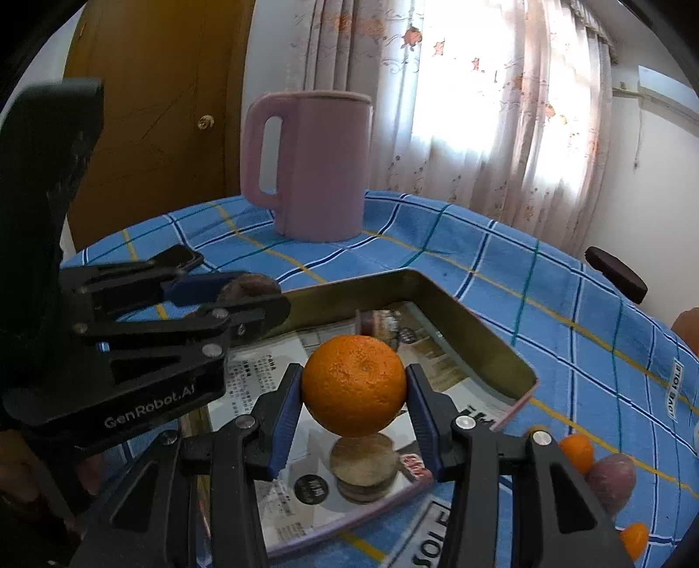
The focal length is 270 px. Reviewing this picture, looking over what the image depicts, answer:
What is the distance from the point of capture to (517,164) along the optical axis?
1069 mm

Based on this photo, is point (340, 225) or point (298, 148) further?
point (340, 225)

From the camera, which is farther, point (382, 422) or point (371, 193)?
point (371, 193)

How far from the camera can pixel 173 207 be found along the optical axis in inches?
31.41

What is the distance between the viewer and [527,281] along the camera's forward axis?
0.298 metres

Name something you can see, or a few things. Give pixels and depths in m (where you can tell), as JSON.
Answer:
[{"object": "purple fruit", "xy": [612, 481]}, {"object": "big orange", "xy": [354, 385], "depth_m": 0.100}]

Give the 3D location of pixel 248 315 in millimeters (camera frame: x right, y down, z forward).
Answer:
(-47, 7, 116)

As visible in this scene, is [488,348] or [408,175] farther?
[408,175]

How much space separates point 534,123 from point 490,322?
144.7 centimetres

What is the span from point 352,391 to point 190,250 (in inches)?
12.19

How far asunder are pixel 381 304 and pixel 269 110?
268 mm

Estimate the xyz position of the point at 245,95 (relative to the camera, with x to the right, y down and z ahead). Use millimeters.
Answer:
(-387, -741, 700)

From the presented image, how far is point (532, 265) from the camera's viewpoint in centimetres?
30.1

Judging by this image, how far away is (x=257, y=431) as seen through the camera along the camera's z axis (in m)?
0.072

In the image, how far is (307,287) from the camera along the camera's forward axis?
191 millimetres

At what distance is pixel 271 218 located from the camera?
1.377 ft

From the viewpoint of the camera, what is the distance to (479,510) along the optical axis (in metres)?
0.040

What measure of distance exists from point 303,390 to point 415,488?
0.065 meters
